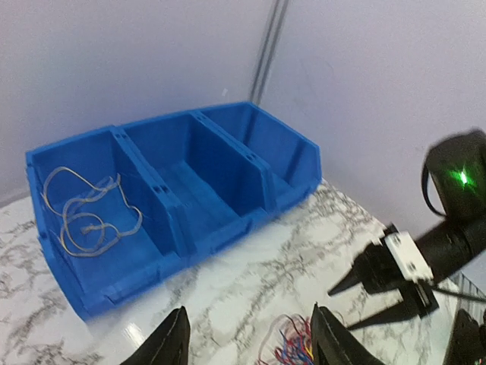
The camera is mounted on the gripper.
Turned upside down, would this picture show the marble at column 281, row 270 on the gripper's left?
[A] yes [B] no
A
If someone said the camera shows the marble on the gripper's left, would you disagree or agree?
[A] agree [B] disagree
B
